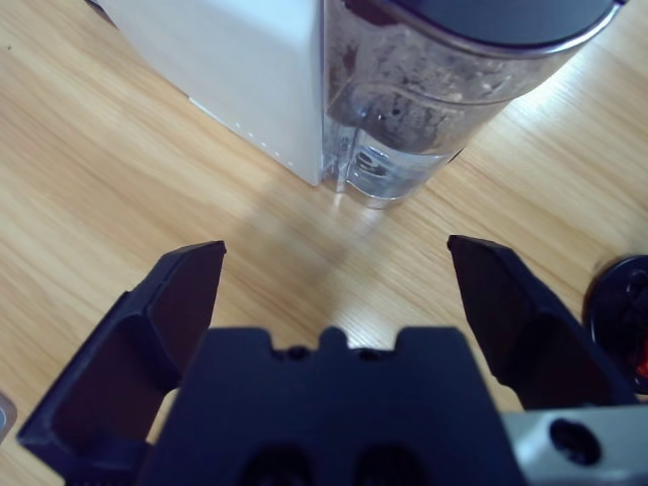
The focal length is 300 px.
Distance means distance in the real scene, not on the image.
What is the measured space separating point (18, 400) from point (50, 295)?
0.083m

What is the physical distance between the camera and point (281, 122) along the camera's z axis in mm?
163

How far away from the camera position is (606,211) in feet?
0.810

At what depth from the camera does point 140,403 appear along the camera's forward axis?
0.244ft

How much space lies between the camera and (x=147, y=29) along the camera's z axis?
16.9 centimetres

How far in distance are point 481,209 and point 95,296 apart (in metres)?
0.309

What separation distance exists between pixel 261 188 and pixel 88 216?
136 mm

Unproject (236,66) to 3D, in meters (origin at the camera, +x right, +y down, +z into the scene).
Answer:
(-0.044, -0.088, 0.138)

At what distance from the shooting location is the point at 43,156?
0.772 ft

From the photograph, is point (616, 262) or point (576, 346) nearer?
point (576, 346)

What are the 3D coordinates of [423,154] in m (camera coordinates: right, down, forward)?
(0.043, -0.048, 0.141)

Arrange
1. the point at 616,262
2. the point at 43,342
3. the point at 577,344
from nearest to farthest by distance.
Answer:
the point at 577,344 < the point at 43,342 < the point at 616,262

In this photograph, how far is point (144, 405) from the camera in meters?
0.076

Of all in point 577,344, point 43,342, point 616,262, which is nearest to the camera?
point 577,344

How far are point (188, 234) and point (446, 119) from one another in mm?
200

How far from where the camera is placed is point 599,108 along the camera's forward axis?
0.255 m

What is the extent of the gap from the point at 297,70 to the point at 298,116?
35 mm

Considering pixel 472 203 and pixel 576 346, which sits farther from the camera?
pixel 472 203

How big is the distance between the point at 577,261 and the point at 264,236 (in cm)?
25.3

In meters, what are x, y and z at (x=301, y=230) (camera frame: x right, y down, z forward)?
(-0.025, -0.021, 0.237)

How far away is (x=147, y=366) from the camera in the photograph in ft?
0.255

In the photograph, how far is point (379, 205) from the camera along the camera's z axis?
0.760ft
